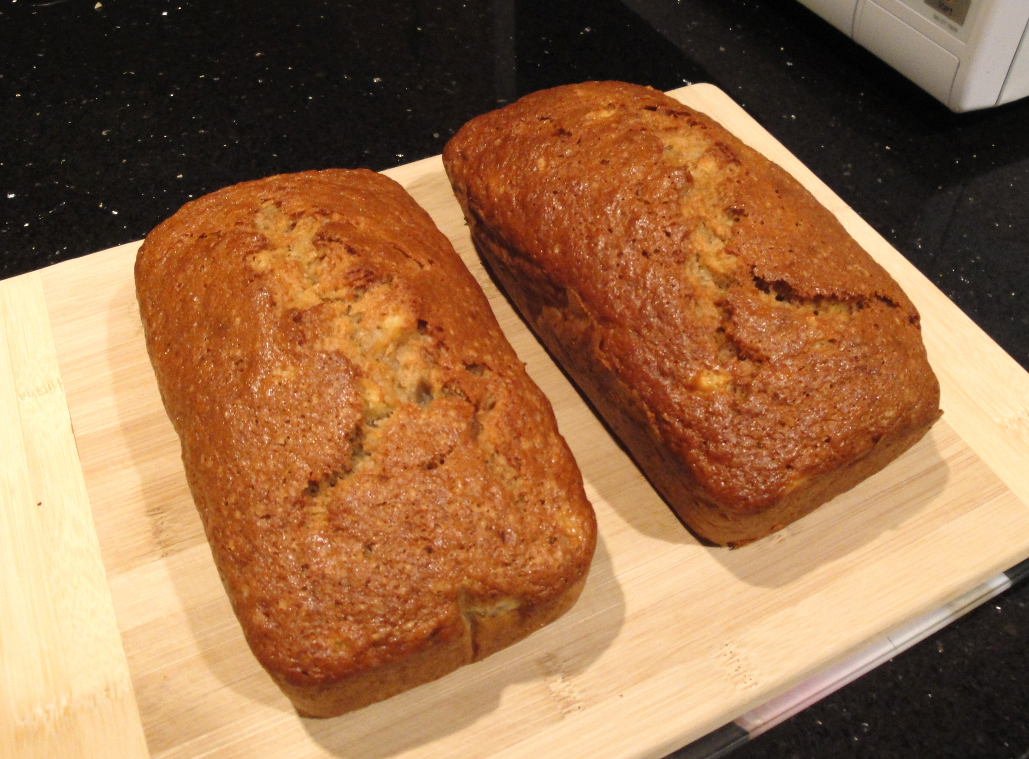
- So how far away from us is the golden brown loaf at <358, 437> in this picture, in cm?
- 40.9 cm
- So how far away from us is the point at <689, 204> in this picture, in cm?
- 45.8 cm
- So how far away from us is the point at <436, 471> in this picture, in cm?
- 40.6 cm
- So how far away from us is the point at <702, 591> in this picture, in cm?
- 44.2 cm
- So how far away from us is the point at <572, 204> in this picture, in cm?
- 46.7 cm
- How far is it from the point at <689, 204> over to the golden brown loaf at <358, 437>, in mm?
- 151 mm
